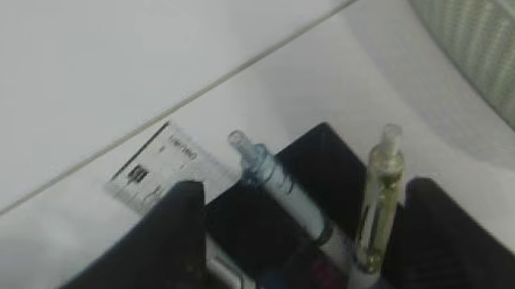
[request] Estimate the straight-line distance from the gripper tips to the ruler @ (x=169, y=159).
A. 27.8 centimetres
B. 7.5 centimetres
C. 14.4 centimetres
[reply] B
